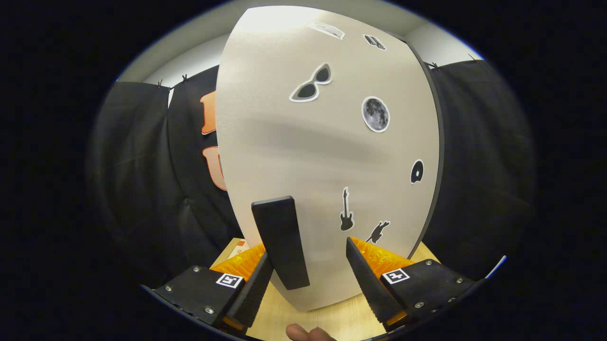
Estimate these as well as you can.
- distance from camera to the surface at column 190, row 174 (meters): 0.76
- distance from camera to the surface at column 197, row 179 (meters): 0.77
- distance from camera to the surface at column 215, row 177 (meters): 0.77
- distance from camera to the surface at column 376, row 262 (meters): 0.09
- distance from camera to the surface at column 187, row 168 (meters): 0.74
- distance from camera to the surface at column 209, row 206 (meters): 0.82
